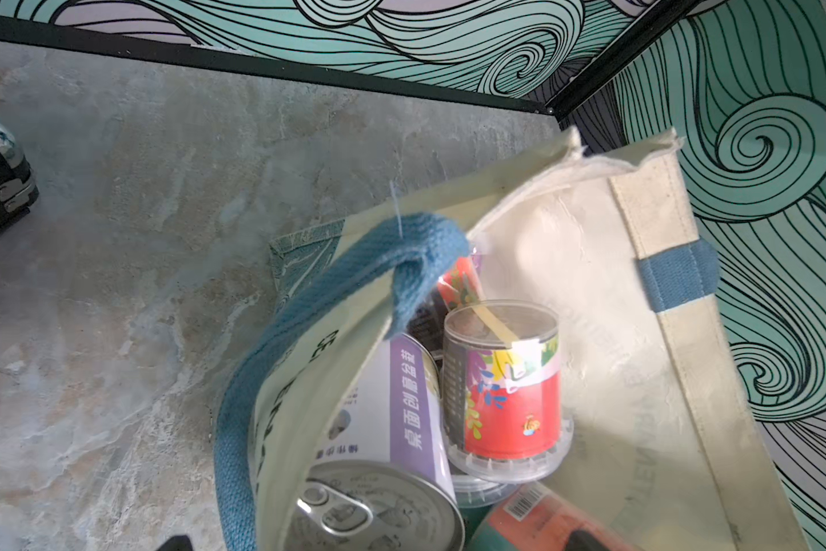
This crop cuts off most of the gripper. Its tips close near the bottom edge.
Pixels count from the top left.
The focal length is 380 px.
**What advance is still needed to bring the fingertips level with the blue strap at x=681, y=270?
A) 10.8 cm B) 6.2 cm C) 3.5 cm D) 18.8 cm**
D

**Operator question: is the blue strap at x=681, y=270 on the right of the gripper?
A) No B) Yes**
B

